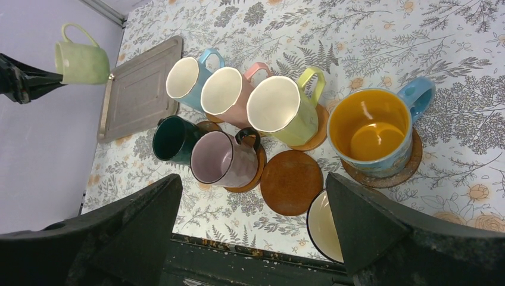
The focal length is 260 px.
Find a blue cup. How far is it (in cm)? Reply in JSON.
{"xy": [188, 77], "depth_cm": 47.5}
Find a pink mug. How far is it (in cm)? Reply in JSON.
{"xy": [223, 160], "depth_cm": 49.3}
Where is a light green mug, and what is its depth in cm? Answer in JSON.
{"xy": [81, 59], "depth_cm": 54.4}
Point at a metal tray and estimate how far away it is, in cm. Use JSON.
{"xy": [139, 103], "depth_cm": 73.1}
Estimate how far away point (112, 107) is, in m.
0.807
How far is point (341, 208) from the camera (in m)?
0.125
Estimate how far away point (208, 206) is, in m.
0.516
